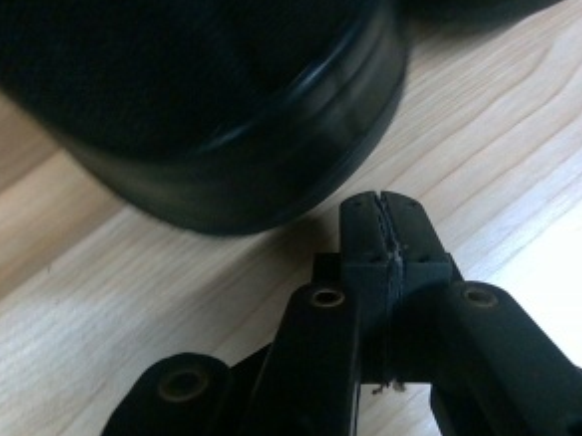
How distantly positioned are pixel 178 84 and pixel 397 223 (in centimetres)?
4.9

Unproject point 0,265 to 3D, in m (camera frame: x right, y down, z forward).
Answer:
(-0.080, 0.013, 0.129)

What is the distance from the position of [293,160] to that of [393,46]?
0.033 metres

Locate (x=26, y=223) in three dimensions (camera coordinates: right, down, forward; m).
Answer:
(-0.074, 0.002, 0.129)

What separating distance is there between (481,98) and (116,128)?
0.333 ft

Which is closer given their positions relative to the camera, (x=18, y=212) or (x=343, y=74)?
(x=343, y=74)

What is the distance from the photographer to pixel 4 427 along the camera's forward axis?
12.5 centimetres

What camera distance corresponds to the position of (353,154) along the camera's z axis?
91 mm

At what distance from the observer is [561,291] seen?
0.368 feet

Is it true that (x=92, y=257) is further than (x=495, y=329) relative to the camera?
Yes

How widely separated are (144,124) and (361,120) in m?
0.041

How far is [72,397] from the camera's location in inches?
4.90

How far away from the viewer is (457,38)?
129 millimetres

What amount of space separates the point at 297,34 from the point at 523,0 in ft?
0.216

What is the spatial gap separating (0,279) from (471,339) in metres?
0.127

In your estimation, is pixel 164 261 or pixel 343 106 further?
pixel 164 261

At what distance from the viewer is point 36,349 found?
128 millimetres

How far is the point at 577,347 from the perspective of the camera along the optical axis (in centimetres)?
10.9

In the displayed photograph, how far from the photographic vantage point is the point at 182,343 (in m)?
0.123

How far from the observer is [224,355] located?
12.1 cm

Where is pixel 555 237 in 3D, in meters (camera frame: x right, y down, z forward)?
(0.075, 0.006, 0.115)
